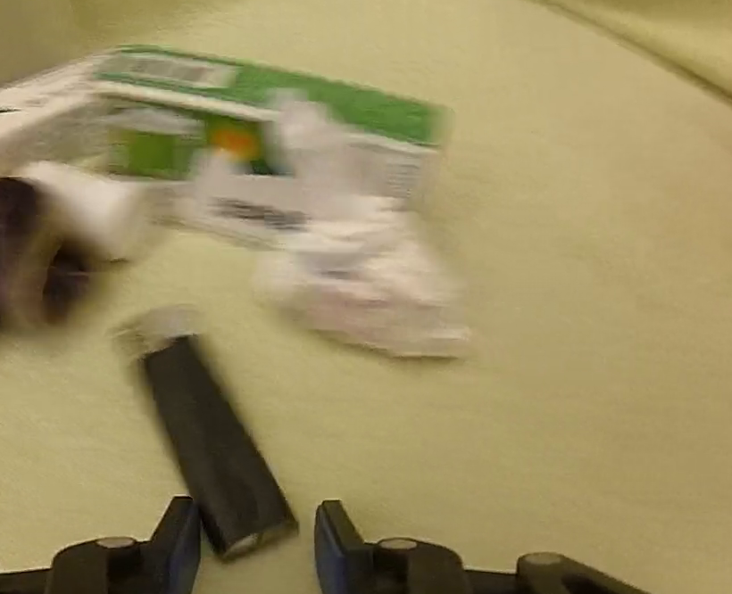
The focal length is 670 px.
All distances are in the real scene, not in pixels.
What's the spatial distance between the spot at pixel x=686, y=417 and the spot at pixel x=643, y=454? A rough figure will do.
3 cm

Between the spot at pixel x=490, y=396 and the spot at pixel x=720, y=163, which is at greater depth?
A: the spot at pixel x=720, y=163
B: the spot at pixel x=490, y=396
A

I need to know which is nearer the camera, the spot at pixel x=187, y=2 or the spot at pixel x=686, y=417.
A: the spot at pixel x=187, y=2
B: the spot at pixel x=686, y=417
B

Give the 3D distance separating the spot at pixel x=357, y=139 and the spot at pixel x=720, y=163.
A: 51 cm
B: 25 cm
B

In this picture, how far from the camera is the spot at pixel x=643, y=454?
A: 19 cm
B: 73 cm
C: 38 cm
A

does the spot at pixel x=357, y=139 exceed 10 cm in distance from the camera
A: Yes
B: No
A

